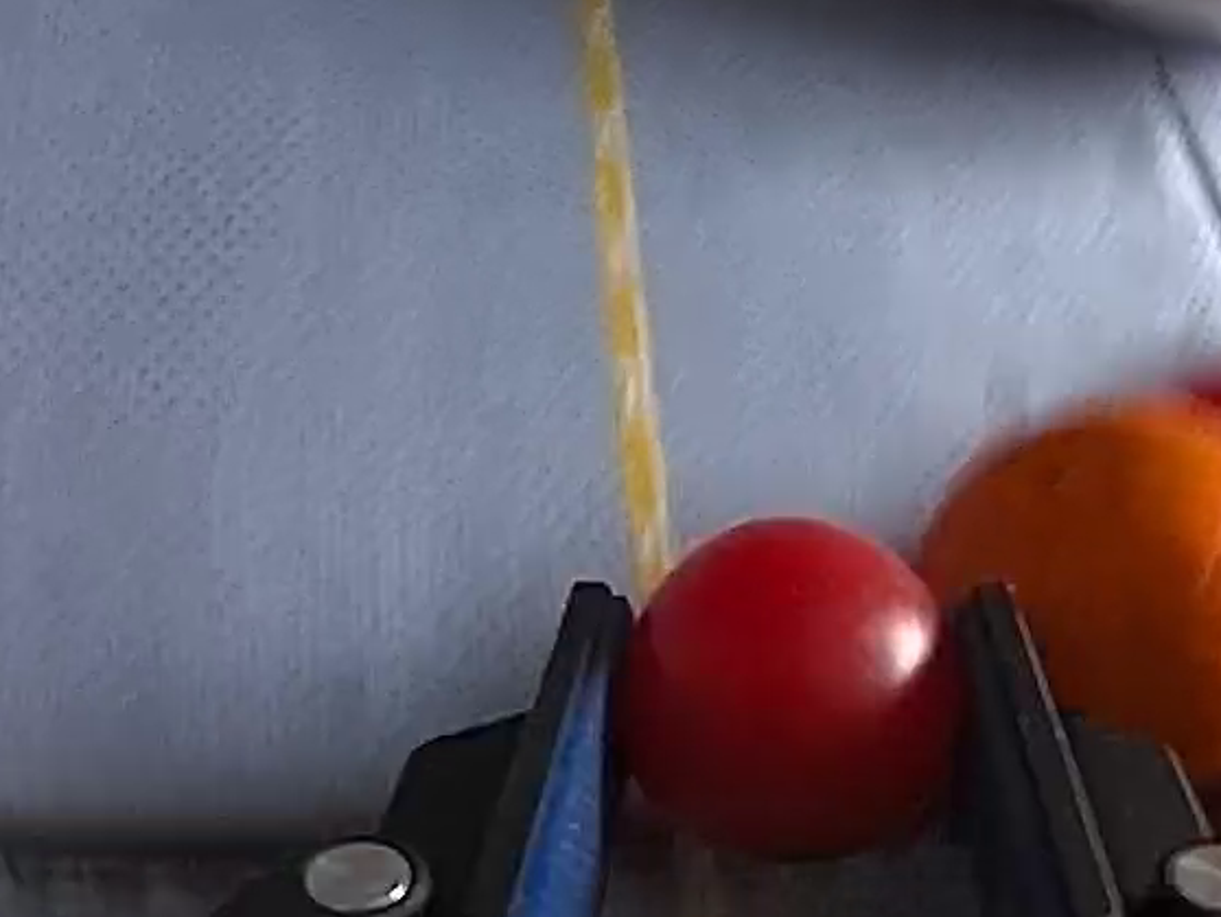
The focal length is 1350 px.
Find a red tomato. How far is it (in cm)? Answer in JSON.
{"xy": [795, 683], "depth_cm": 10.7}
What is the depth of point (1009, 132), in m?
0.22
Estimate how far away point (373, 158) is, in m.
0.17
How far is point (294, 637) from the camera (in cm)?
13.5
